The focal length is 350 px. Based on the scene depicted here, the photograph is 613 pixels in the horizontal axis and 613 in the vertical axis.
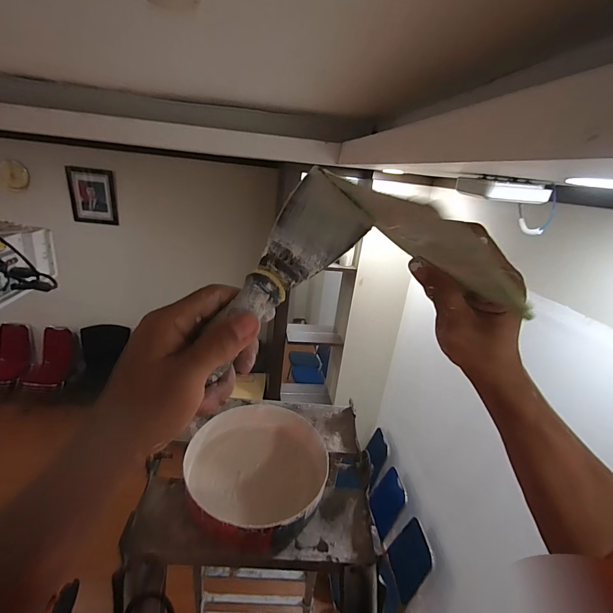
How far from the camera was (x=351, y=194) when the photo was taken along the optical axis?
10.35 inches

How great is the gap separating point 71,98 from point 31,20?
212 mm

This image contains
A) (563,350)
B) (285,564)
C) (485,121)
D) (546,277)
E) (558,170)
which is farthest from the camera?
(546,277)

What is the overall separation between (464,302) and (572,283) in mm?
1391

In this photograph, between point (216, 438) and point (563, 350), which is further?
point (563, 350)

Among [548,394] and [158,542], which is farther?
[548,394]

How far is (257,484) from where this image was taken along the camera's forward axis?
42.6 cm

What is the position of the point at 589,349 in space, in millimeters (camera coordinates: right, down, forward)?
(978, 154, 1233)

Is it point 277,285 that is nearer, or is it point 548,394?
point 277,285

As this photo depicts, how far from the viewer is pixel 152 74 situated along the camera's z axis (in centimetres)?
115.8

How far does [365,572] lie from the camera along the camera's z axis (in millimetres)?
369

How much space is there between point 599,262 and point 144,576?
1.525 m

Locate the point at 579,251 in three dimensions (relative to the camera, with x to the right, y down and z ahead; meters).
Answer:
(0.975, -0.192, 1.295)

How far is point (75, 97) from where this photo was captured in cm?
110.3

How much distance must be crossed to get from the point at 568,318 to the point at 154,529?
57.55 inches

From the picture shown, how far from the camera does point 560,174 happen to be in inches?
41.58

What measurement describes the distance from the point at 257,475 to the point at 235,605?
1.428 m

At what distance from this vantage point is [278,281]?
0.251 m

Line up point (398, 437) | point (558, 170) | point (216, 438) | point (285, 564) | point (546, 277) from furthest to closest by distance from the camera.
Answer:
point (398, 437) > point (546, 277) > point (558, 170) > point (216, 438) > point (285, 564)

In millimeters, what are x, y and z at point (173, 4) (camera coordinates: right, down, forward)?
(-223, -498, 609)

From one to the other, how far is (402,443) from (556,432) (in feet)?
8.551

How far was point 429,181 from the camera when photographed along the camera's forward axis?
7.046 feet

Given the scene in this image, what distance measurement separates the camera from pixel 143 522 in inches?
14.80
